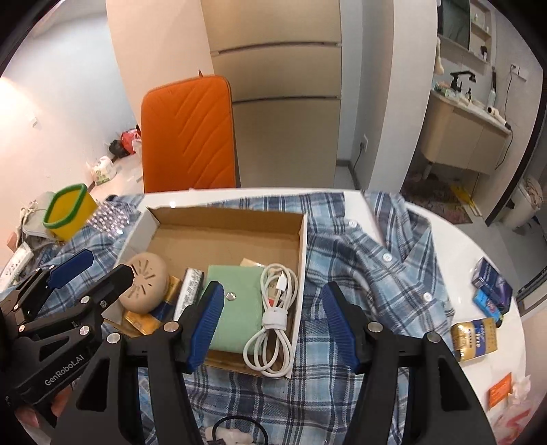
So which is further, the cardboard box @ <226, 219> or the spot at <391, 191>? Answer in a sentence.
Of the cardboard box @ <226, 219> and the spot at <391, 191>, the one farther from the camera is the spot at <391, 191>.

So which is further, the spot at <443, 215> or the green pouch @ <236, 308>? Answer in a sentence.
Of the spot at <443, 215> and the green pouch @ <236, 308>, the one farther from the camera is the spot at <443, 215>.

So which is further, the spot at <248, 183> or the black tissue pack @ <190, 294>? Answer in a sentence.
Of the spot at <248, 183> and the black tissue pack @ <190, 294>, the one farther from the camera is the spot at <248, 183>.

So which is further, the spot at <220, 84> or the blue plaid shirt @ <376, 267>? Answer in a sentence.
Of the spot at <220, 84> and the blue plaid shirt @ <376, 267>, the one farther from the camera is the spot at <220, 84>.

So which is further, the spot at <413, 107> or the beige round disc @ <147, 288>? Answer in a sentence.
Of the spot at <413, 107> and the beige round disc @ <147, 288>, the one farther from the camera is the spot at <413, 107>.

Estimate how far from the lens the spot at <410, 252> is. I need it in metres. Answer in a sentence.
The camera is separated from the spot at <410, 252> by 0.237 metres.

